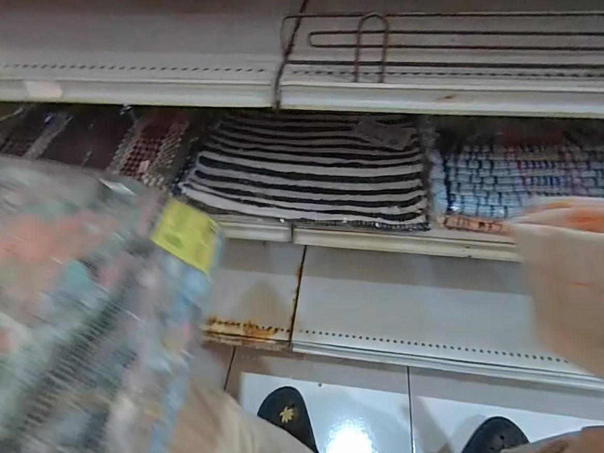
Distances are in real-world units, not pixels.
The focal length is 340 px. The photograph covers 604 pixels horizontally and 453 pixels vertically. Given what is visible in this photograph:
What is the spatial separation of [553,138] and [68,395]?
0.690 meters

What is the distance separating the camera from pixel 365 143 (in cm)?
63.3

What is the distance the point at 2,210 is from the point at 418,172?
52.2 centimetres

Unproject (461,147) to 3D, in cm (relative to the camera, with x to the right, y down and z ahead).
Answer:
(25.2, -12.6, 54.5)

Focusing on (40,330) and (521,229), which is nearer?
(40,330)

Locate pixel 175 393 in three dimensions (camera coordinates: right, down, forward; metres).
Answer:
(-0.079, 0.104, 0.215)

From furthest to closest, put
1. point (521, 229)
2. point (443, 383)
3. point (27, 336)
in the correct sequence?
point (443, 383) → point (521, 229) → point (27, 336)

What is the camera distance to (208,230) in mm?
390

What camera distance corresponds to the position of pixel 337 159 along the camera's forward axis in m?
0.620

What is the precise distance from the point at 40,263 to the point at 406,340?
59.2 centimetres

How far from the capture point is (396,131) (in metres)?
0.633

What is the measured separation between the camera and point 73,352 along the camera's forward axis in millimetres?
181

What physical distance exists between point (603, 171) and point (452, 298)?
0.990ft

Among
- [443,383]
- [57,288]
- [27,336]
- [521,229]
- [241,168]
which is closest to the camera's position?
[27,336]

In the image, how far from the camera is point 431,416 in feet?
2.344

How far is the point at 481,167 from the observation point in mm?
528

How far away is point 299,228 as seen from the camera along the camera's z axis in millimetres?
555

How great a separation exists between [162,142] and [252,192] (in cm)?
17.7

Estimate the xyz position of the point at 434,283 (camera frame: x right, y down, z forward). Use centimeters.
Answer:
(26.1, 11.3, 67.9)

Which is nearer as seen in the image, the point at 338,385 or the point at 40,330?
the point at 40,330

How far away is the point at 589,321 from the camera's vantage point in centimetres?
26.9

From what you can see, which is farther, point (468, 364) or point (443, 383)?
point (443, 383)

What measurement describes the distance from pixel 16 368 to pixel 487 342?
0.673 meters
